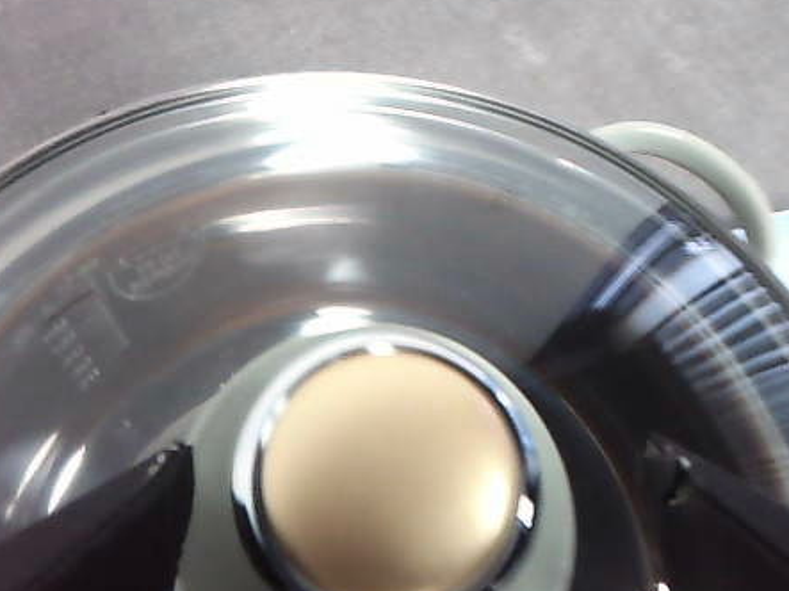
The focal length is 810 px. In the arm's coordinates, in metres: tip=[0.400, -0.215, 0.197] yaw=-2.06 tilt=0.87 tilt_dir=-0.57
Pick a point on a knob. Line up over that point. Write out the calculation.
Knob: pixel (378, 524)
Going straight down, the gripper lands at: (417, 465)
Error right in the picture ≈ -0.007 m
Error up in the picture ≈ -0.013 m
Picture right, in the arm's axes = (cos(yaw), sin(yaw)) = (cos(-2.06), sin(-2.06)) = (-0.470, -0.883)
Picture up, in the arm's axes = (-sin(yaw), cos(yaw)) = (0.883, -0.470)
Move = error right · picture right + error up · picture up = -0.007 · (-0.470, -0.883) + (-0.013) · (0.883, -0.470) = (-0.008, 0.012) m
New position = tip + move = (0.400, -0.215) + (-0.008, 0.012) = (0.392, -0.203) m
Length of the move = √((-0.008)² + 0.012²) = 0.014 m
Lined up before moving (within 0.02 m)? 0.014 < 0.02, so yes
